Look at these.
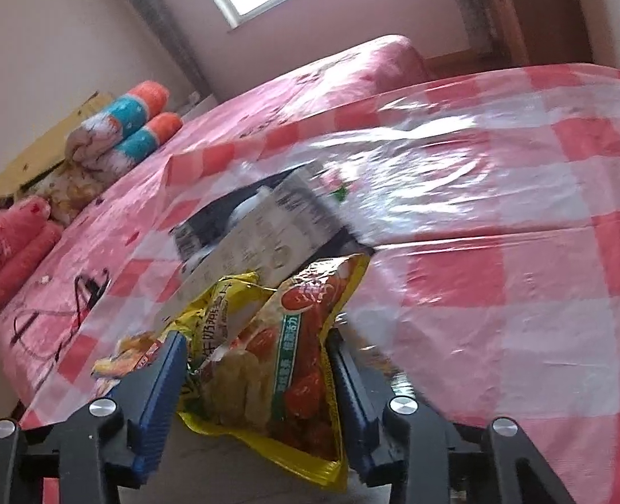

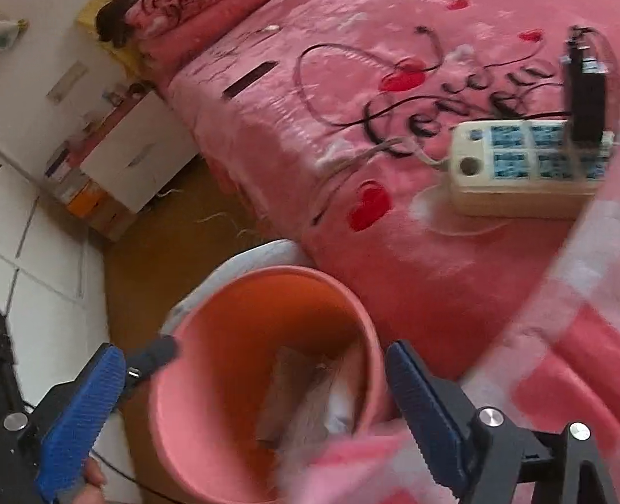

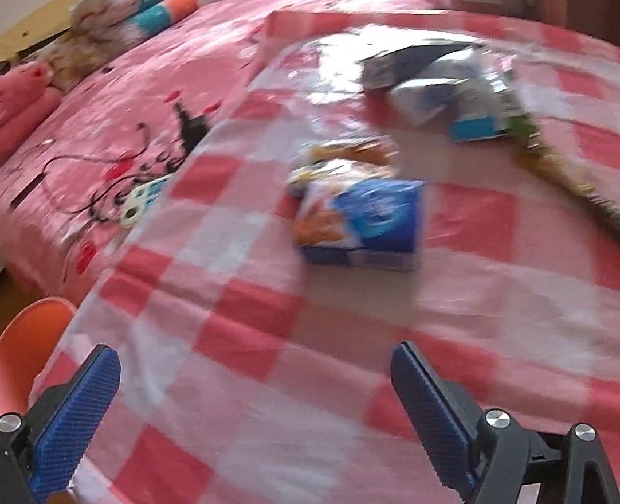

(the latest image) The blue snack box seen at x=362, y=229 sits 19 centimetres from the camera.
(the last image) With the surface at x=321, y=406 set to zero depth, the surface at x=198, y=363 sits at 3 centimetres.
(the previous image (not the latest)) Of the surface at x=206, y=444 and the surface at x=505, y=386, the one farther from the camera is the surface at x=206, y=444.
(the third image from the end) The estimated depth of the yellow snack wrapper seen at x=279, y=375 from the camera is 10 centimetres.
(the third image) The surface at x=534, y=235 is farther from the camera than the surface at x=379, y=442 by 4 centimetres.
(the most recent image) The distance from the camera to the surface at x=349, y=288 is 20 centimetres.
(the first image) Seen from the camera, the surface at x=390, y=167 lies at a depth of 28 centimetres.
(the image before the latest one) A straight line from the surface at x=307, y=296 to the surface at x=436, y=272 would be 12 centimetres long.
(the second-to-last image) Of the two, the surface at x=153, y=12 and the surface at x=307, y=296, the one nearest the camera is the surface at x=307, y=296.
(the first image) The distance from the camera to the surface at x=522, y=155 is 22 centimetres.
